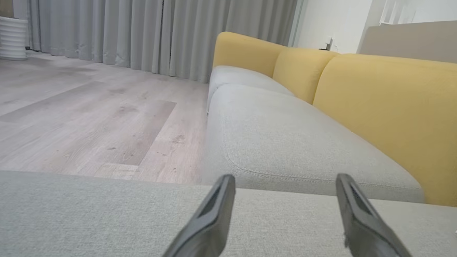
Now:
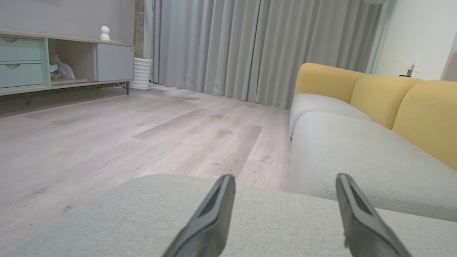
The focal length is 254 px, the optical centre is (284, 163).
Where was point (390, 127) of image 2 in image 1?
[311, 102]
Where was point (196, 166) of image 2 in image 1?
[85, 152]
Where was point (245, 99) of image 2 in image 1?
[157, 72]
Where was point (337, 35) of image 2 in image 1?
[257, 4]
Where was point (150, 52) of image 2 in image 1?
[26, 11]
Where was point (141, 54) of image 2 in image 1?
[11, 12]
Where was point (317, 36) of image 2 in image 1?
[235, 3]
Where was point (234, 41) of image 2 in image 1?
[137, 2]
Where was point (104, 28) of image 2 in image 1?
out of view
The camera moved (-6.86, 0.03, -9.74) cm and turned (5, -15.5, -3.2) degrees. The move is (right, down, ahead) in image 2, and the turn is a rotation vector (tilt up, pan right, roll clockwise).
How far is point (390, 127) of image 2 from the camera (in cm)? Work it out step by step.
Match in image 1: (311, 102)
Lens distortion: small
Corrected for the turn = (311, 102) rotated by (-5, 15.5, 3.2) degrees = (386, 125)
Shift in x = 386 - 390 = -4 px, too small to triangulate
Depth: about 167.1 cm
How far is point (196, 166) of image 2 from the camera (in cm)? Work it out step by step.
Match in image 1: (85, 152)
Lens distortion: too large to triangulate
Depth: about 133.4 cm
